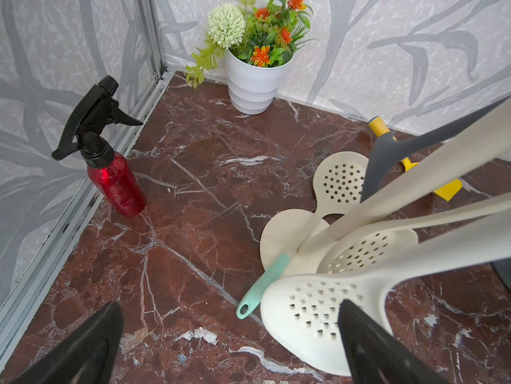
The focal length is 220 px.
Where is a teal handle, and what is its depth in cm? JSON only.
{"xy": [252, 298], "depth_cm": 29.8}
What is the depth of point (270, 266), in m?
0.33
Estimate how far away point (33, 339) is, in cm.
26.8
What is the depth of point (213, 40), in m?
0.36
